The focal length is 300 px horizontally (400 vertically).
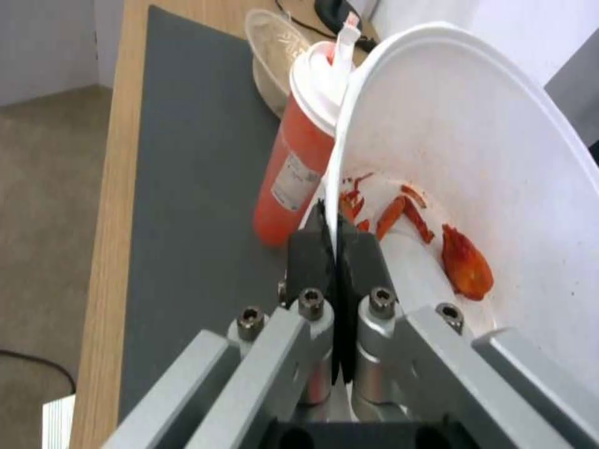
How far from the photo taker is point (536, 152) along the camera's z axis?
0.197 metres

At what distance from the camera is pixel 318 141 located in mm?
295

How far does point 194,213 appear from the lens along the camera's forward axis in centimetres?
39.7

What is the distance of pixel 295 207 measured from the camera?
361 millimetres

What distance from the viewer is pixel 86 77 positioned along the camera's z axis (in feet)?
4.225

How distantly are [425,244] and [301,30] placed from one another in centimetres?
64.9

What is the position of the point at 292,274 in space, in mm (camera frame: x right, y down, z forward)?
(-3, 13, 102)

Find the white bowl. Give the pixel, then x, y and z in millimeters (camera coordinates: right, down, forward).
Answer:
(486, 163), at (131, -32, 211)

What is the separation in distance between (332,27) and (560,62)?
49.6 centimetres

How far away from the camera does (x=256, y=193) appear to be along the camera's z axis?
1.491 ft

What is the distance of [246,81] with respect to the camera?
22.17 inches

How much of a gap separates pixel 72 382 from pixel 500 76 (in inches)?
43.76

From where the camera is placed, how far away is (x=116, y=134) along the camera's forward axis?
404 millimetres

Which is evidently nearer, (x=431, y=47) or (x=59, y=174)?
(x=431, y=47)

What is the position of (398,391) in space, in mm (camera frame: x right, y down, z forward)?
(30, 38, 91)

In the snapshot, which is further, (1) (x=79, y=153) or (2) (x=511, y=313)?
(1) (x=79, y=153)

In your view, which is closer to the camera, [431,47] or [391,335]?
[391,335]

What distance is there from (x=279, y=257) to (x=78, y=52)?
4.231 feet
